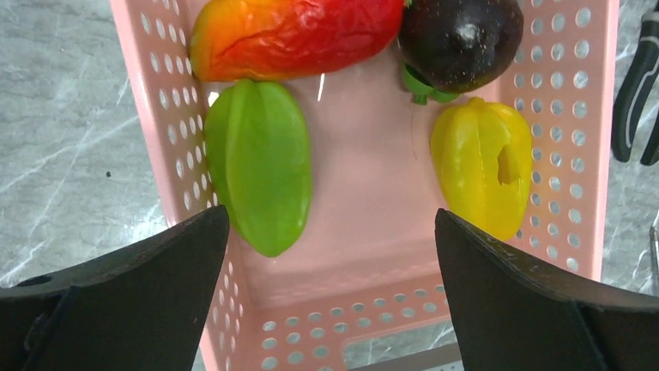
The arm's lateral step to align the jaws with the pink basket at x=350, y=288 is 0.9 cm to the right.
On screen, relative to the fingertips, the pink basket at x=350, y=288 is lower.
